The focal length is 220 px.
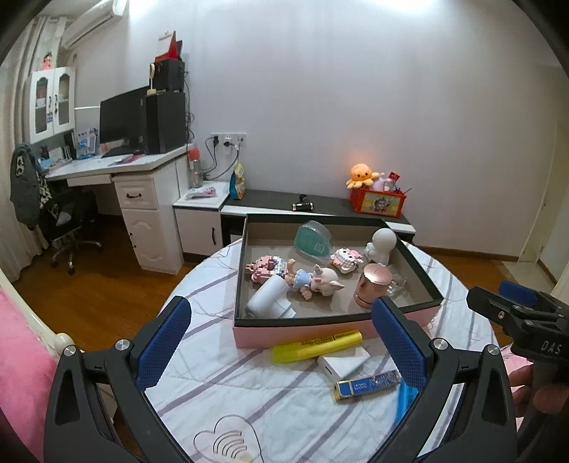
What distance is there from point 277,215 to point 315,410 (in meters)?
0.323

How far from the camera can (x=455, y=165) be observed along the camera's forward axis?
1232 millimetres

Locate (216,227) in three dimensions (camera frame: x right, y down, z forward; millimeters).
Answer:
(-360, -42, 1234)

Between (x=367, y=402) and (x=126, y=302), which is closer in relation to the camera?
(x=367, y=402)

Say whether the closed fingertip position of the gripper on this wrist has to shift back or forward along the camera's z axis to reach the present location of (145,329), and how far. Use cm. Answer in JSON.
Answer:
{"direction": "back", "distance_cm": 5.8}

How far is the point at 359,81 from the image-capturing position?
1.060 meters

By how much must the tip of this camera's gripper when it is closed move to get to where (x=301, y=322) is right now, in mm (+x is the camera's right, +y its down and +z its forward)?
(23, 57, 84)

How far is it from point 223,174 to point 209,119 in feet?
1.314

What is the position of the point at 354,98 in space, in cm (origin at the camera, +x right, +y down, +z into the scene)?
(47.4, -84.6, 112.5)

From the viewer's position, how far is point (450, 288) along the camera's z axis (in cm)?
32.0

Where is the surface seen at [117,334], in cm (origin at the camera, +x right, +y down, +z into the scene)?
(-85.2, 53.2, 83.6)

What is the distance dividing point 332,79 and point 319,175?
65.3 centimetres

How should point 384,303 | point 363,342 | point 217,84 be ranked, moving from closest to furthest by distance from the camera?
point 384,303
point 363,342
point 217,84

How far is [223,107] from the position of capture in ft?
3.984

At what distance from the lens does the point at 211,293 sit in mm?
301

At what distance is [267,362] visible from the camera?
21.8 cm

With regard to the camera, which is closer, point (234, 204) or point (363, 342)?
point (363, 342)

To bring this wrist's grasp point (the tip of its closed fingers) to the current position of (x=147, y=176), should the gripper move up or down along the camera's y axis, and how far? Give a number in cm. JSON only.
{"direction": "up", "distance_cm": 32.1}

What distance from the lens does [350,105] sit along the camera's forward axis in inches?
45.30

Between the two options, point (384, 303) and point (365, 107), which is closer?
point (384, 303)

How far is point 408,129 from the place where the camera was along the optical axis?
117.4 cm

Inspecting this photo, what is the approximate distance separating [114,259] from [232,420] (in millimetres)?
1673

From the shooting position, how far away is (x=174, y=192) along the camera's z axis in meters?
1.174

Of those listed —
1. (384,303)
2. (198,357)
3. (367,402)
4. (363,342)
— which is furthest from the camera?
(363,342)

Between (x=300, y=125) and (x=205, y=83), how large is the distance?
0.693 m

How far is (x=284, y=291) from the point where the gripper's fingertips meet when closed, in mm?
131

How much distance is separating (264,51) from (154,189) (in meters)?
1.052
